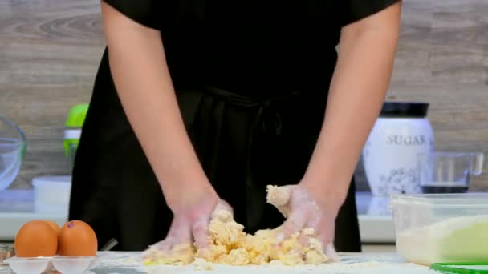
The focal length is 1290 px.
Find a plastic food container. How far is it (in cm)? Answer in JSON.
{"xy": [51, 194], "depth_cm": 259.1}
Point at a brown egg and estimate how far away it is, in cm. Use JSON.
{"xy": [36, 240], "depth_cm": 164.4}
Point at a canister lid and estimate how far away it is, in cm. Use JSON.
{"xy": [404, 110], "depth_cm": 269.0}
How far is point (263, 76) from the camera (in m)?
2.088
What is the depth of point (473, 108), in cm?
297.2
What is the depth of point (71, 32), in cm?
292.3
